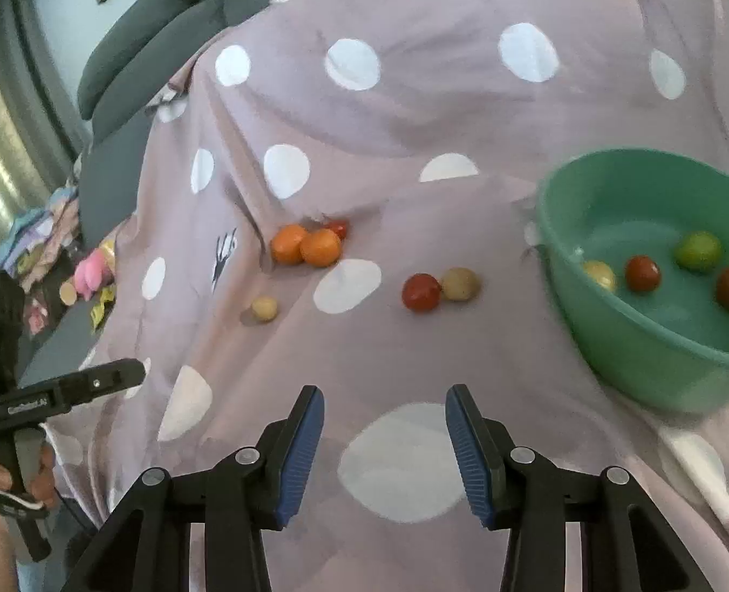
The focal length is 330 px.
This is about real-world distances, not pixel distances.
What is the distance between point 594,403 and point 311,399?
11.8 centimetres

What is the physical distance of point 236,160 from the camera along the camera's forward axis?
15.09 inches

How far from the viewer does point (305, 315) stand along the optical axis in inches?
11.46

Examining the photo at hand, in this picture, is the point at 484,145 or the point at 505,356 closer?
the point at 505,356

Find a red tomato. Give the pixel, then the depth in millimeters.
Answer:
(420, 292), 231 millimeters

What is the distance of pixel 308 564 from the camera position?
12.0cm

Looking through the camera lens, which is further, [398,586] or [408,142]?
[408,142]

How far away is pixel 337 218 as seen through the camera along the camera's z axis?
0.363 meters

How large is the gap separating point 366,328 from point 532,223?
15.0 centimetres

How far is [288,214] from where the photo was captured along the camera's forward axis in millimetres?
378

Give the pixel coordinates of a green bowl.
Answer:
(681, 358)

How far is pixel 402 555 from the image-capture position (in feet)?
0.368

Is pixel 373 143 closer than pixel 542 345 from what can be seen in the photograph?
No

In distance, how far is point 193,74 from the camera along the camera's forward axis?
0.395m

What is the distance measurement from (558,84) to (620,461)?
1.201ft

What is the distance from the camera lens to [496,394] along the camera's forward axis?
0.151 m

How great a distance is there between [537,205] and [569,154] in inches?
8.77

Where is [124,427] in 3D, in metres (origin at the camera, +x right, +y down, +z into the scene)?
(-0.262, 0.138, 0.269)

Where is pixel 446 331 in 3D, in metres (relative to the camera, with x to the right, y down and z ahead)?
(0.053, 0.023, 0.212)

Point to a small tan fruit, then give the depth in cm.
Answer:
(264, 308), 29.9 cm
